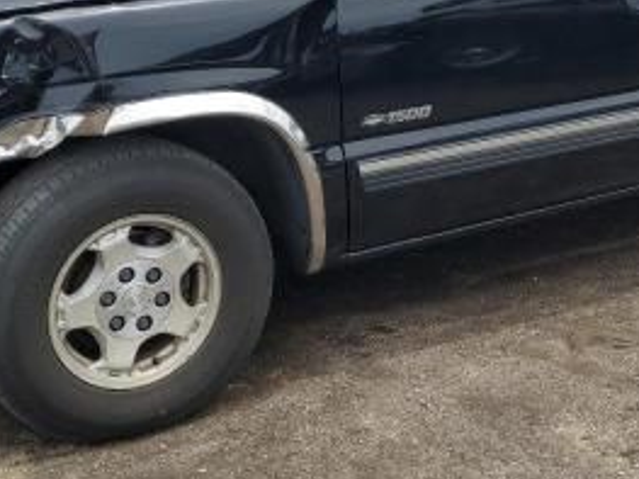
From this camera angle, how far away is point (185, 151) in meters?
3.39

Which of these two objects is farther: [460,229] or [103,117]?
[460,229]

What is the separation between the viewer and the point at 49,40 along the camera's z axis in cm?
311

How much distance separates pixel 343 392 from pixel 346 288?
0.79 m

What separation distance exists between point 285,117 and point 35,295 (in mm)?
788

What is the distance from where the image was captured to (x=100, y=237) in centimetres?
330

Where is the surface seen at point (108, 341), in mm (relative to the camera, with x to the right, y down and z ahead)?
(-542, 258, 3409)

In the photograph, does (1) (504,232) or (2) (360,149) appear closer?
(2) (360,149)

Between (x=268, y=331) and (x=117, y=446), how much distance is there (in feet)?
2.63

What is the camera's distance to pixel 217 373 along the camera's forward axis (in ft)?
11.8

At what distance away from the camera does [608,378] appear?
3844 millimetres

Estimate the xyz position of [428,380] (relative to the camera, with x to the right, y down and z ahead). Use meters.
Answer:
(0.32, 0.41, 3.85)

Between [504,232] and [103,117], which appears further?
[504,232]

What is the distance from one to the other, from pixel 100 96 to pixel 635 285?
7.17ft

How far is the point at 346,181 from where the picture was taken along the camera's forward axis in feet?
11.9

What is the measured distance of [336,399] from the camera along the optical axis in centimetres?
375

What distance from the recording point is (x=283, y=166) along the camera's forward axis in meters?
3.57

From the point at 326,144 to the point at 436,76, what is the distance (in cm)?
39

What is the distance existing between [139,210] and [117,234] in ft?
0.28

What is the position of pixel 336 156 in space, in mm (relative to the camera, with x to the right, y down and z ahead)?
(47, -230, 3582)

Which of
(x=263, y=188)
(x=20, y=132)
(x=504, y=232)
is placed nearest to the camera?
(x=20, y=132)

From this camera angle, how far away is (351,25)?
137 inches

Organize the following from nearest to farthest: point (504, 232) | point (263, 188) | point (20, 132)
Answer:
point (20, 132)
point (263, 188)
point (504, 232)
